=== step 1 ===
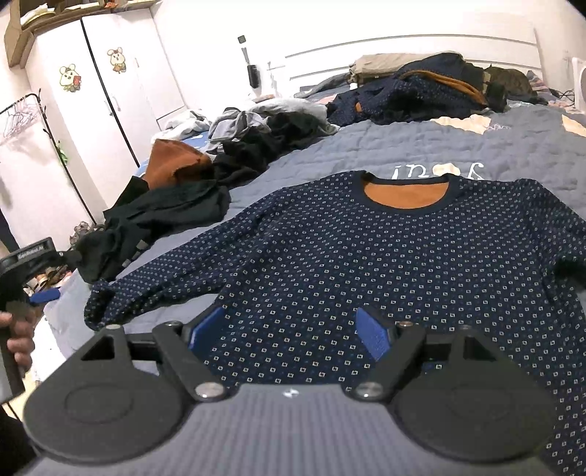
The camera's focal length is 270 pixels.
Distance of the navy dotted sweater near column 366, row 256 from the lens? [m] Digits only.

0.325

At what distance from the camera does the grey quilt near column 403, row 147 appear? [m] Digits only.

0.574

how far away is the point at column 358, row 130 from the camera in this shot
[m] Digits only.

0.744

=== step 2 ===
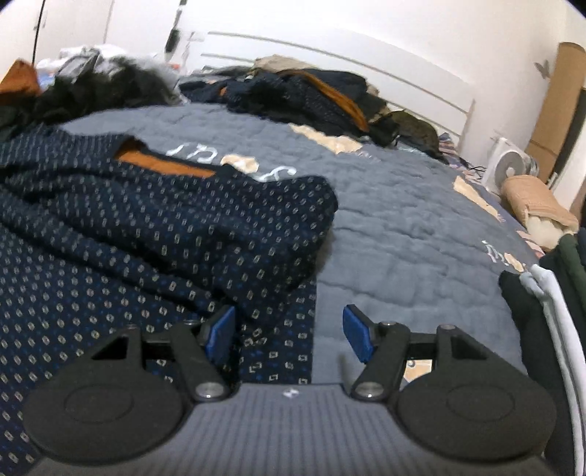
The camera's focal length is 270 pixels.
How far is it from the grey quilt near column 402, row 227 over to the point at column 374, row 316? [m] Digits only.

0.186

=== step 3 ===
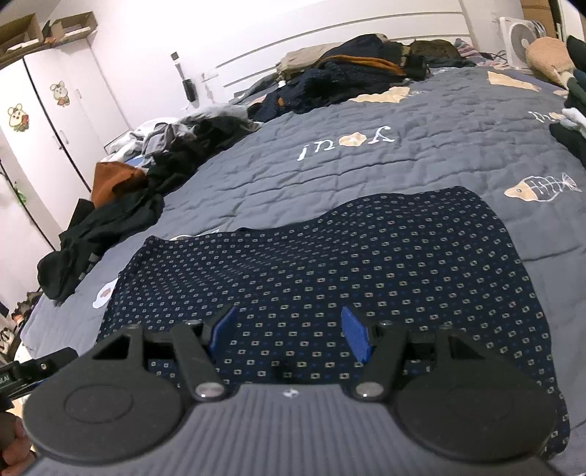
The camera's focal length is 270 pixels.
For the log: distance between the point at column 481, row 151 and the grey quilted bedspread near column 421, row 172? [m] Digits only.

0.126

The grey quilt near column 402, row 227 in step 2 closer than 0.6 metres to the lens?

yep

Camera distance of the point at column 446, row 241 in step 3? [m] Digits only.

0.216

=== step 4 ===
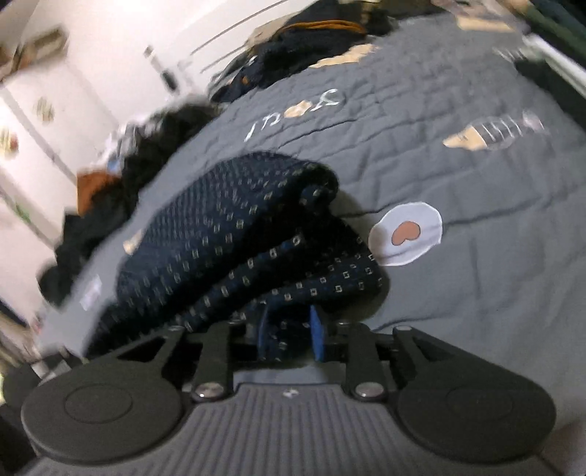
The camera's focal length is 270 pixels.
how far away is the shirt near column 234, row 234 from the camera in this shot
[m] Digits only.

0.173

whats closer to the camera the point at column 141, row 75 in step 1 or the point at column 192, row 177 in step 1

point at column 192, row 177 in step 1

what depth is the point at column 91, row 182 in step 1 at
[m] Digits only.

1.548

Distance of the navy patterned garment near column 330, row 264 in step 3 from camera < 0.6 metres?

yep

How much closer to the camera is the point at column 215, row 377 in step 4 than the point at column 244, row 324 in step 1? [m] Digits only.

0.224

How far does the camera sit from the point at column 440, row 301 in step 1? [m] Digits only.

0.245

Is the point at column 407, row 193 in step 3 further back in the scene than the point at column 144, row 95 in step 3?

nope

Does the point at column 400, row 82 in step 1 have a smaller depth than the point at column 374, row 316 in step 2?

nope

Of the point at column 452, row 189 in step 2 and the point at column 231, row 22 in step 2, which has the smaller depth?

point at column 452, row 189 in step 2

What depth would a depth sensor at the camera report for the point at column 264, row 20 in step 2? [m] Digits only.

1.246

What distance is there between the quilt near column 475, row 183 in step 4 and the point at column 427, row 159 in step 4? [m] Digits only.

0.066

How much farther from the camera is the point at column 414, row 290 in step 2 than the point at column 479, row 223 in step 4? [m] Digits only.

0.085

